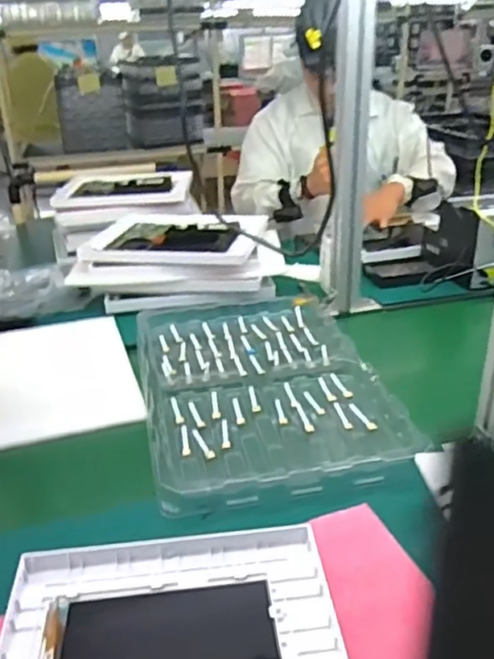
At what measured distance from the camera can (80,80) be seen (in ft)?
8.676

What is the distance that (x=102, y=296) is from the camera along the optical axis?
1117mm

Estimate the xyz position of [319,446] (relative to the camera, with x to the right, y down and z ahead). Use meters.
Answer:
(0.084, 0.137, 0.731)

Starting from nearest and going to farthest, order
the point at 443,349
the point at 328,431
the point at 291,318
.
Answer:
the point at 328,431, the point at 291,318, the point at 443,349

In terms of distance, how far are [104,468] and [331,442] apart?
0.289m

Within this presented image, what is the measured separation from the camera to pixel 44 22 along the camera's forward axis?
2586 millimetres

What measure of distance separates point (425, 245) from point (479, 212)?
0.613ft

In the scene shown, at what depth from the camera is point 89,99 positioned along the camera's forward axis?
2.702 meters

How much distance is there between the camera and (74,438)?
0.793 meters

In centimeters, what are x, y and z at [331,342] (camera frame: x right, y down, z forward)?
(12.8, 2.0, 95.6)

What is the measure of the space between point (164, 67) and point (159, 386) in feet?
7.400

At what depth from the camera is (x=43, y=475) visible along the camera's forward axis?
76.7 cm

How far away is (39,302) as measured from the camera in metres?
1.069

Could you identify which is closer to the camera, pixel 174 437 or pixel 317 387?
pixel 174 437

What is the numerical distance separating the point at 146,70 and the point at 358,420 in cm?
238.8

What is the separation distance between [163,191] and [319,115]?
0.447 metres

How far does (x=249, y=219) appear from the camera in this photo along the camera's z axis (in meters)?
1.256

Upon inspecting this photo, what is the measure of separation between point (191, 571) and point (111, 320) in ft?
1.951

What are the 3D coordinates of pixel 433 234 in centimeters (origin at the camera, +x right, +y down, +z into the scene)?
(36.3, -18.5, 123.2)

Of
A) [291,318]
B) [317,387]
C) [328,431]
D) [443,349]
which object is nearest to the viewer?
[328,431]

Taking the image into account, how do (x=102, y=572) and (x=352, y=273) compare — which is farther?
(x=352, y=273)

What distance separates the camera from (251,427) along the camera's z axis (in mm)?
772

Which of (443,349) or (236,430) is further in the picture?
(443,349)
